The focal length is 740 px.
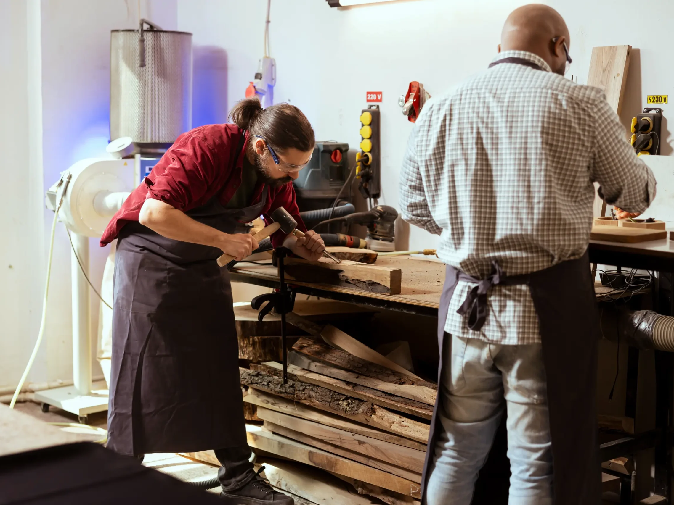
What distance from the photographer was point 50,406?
3961 millimetres

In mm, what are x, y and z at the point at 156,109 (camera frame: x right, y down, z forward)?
(-949, -754, 3857)

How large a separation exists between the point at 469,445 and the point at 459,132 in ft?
2.76

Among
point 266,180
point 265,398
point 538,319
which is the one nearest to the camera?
point 538,319

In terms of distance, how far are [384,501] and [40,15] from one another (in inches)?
117

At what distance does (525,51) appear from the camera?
6.07 ft

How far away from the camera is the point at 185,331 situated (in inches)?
101

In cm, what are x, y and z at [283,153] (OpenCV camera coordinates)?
(-18, -32, 240)

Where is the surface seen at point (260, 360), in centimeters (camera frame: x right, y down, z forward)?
(-32, 46, 313)

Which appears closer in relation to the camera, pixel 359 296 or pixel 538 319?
pixel 538 319

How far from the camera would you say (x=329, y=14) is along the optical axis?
3.64 m

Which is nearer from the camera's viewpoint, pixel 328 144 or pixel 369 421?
pixel 369 421

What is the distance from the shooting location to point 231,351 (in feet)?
8.82

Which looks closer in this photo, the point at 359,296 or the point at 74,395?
the point at 359,296

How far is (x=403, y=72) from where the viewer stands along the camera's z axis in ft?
11.1

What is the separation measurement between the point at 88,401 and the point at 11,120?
1.54m

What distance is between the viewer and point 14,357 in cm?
406

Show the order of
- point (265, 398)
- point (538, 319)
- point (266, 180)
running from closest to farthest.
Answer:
point (538, 319) → point (266, 180) → point (265, 398)

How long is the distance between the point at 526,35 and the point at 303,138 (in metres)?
0.81

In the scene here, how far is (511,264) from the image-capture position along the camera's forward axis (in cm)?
182

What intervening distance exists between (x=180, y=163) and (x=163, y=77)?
1.72 meters

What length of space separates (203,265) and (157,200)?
37 centimetres

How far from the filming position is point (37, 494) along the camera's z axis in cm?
83
